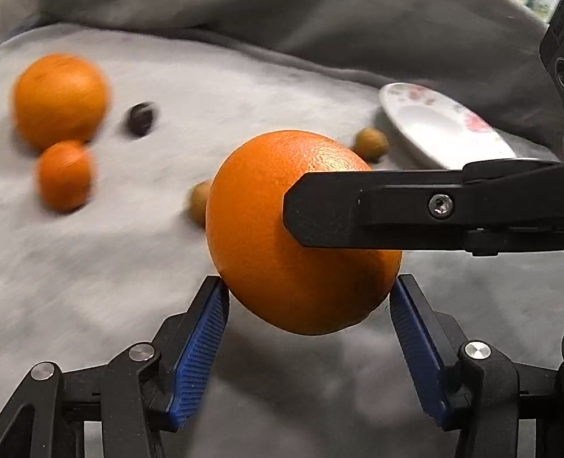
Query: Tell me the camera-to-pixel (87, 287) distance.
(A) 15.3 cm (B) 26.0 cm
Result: (A) 15.3 cm
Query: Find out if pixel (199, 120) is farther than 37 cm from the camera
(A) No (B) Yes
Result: (A) No
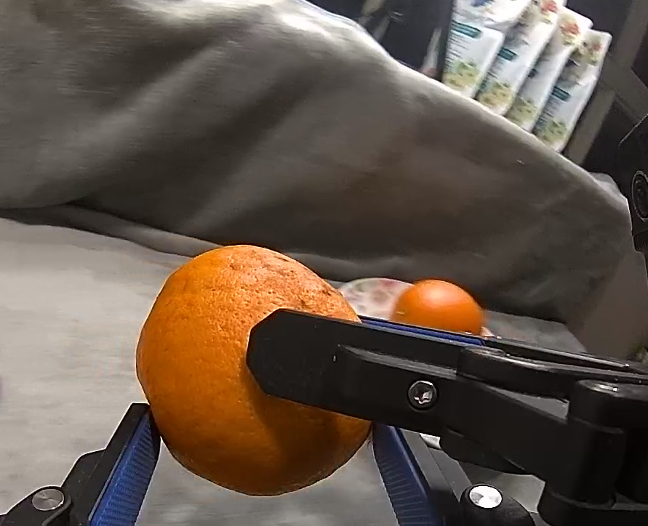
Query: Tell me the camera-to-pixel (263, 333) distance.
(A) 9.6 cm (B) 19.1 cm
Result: (A) 9.6 cm
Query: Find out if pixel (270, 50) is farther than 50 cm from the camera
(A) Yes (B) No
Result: (B) No
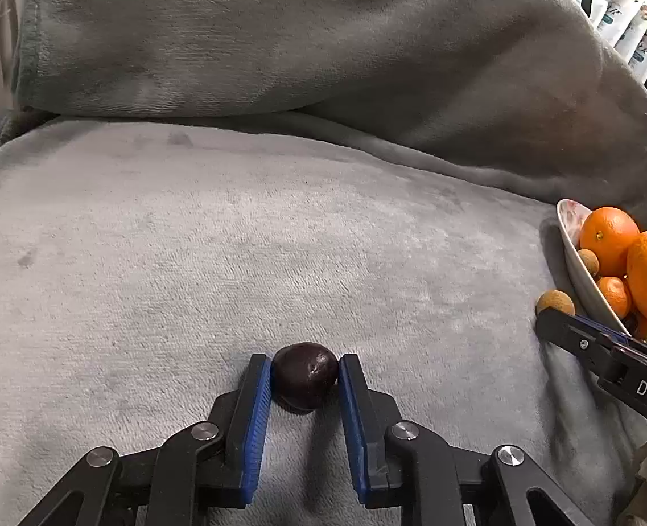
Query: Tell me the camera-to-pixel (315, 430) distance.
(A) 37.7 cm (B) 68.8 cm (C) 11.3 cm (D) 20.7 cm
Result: (C) 11.3 cm
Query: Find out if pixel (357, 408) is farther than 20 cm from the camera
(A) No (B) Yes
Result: (A) No
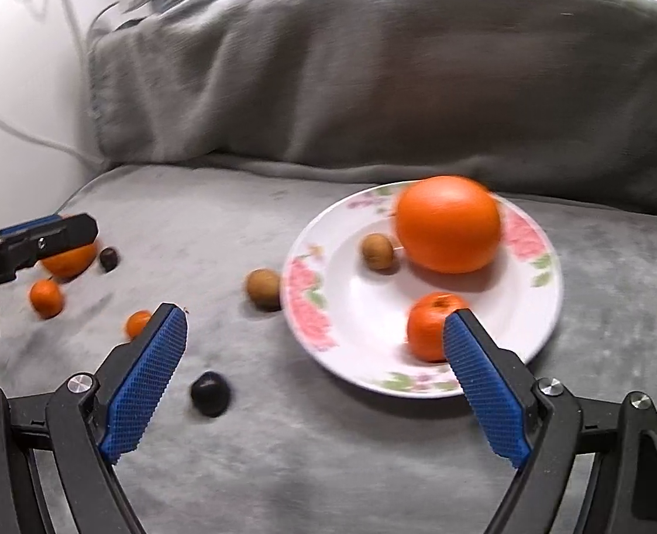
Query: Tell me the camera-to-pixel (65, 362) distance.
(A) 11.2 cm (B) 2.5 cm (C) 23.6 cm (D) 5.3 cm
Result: (C) 23.6 cm
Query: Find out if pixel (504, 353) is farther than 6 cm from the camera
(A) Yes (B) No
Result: (A) Yes
